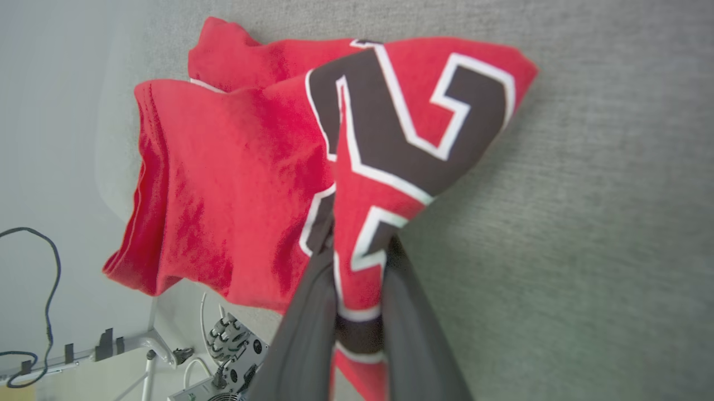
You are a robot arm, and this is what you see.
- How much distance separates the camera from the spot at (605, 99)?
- 3.3 inches
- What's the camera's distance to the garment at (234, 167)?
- 5.6 inches
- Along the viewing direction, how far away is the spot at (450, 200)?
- 4.3 inches
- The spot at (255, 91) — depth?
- 5.5 inches
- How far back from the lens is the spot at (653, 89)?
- 3.0 inches
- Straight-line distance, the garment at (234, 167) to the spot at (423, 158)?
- 4.3 inches
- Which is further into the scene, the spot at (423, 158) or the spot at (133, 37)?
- The spot at (133, 37)
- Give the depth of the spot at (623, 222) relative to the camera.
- 3.2 inches
